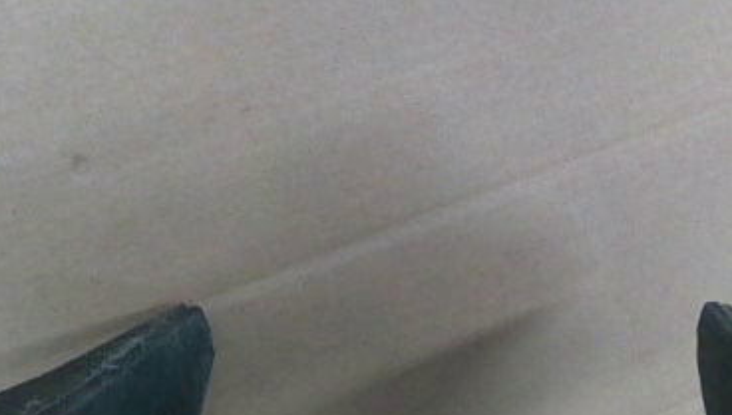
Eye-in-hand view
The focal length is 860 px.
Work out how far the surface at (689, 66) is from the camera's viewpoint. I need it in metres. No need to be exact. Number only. 0.17
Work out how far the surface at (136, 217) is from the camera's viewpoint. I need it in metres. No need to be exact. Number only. 0.15
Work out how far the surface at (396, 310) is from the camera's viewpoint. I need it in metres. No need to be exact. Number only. 0.16
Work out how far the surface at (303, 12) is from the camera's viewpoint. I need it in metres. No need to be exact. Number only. 0.15
